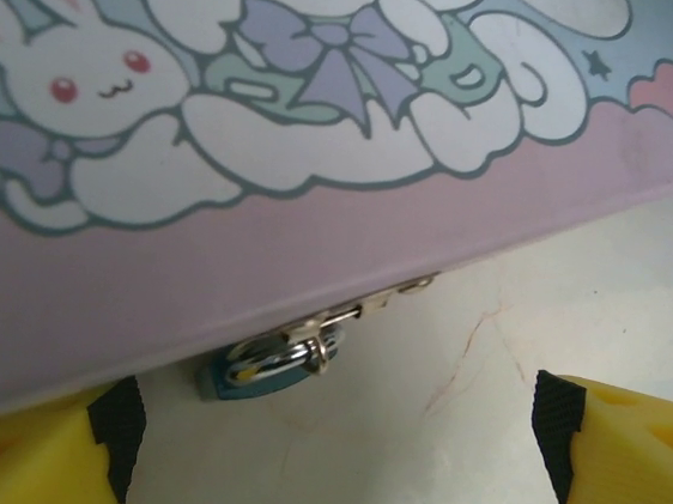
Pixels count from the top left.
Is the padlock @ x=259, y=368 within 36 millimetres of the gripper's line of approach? Yes
